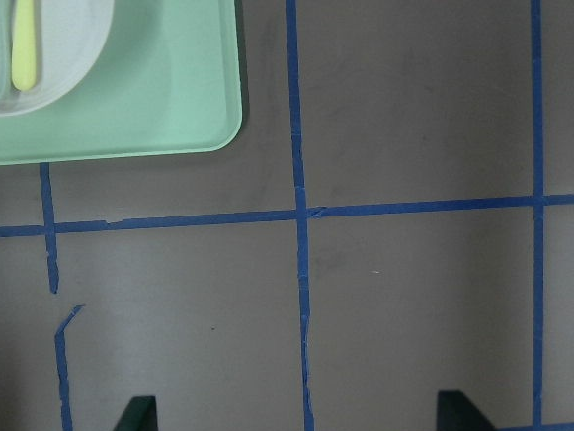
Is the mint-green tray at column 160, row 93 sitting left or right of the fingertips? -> left
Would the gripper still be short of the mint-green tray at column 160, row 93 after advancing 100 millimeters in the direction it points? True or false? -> true
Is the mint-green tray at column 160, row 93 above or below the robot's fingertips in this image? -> above
